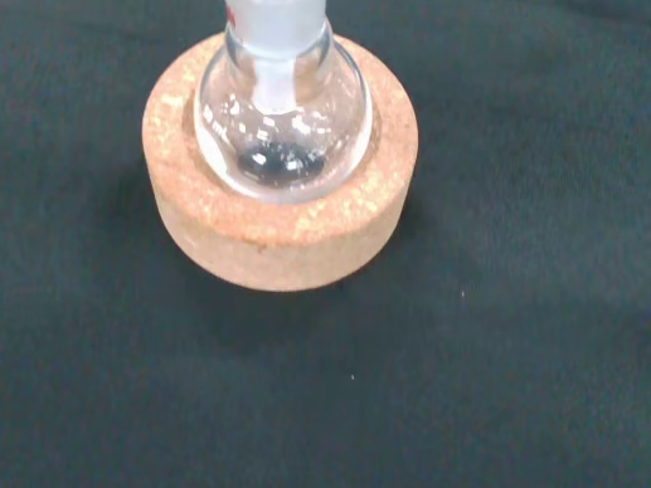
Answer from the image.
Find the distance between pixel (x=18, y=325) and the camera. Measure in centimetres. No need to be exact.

22 cm, roughly.

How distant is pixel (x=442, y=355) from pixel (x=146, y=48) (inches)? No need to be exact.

Looks like 6 in.

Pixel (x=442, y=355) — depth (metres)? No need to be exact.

It's 0.22 m away.

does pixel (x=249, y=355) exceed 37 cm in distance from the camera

Nope

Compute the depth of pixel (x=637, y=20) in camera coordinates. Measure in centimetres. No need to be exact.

29 cm.

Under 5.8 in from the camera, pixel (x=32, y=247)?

Nope

